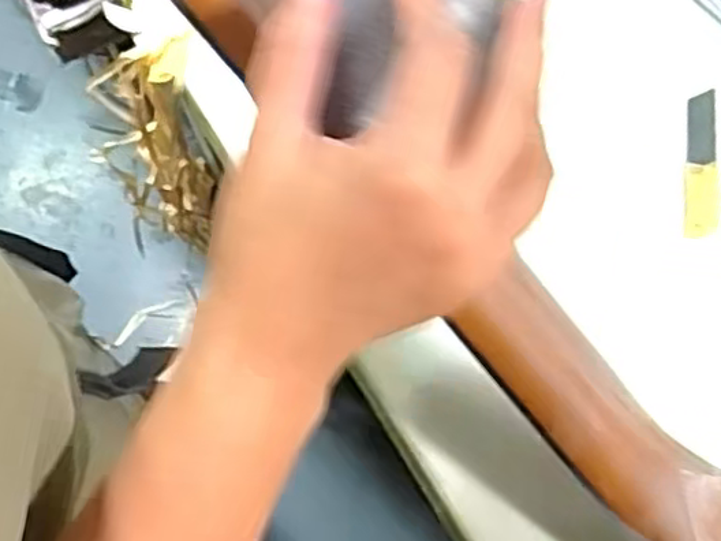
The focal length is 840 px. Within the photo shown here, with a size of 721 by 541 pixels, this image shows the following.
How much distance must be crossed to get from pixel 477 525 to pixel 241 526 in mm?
216

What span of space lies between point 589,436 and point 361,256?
159 mm

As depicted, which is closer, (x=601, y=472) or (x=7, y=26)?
(x=601, y=472)

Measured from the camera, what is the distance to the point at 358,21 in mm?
257

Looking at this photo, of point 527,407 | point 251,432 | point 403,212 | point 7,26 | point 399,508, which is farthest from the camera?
point 7,26

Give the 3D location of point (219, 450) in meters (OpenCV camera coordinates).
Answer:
(-0.041, 0.052, 0.245)

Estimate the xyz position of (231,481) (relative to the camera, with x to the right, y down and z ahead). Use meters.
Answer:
(-0.038, 0.062, 0.247)

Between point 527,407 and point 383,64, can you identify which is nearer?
point 383,64

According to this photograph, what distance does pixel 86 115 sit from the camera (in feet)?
4.32

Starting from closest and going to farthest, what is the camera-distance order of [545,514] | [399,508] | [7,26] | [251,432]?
1. [251,432]
2. [545,514]
3. [399,508]
4. [7,26]

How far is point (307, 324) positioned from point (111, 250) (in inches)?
44.04

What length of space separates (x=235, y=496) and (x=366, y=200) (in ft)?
0.32

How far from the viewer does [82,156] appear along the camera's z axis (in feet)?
4.30

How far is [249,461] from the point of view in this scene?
25.0cm

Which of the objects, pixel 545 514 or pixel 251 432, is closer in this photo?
pixel 251 432

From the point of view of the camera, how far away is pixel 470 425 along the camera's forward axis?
45.2 cm

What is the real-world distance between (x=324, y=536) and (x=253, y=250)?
102.0 cm

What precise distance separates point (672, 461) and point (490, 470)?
110 millimetres

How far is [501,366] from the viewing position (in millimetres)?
326

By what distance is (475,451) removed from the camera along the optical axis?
44.8cm

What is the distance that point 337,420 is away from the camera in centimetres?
120.3

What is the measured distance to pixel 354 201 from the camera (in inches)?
8.82

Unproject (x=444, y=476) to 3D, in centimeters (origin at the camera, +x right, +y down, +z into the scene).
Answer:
(4.5, 11.1, 44.9)
